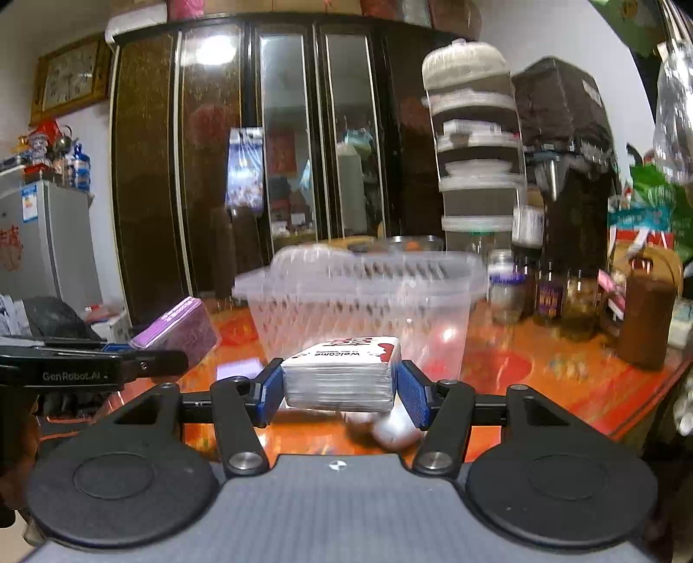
* **lens-to-point at column 560, row 367 distance:** 0.34 m
* **sensor-to-point at column 405, row 58 distance:** 1.32 m
* **the point at column 200, row 97 distance from viewpoint:** 1.13 m
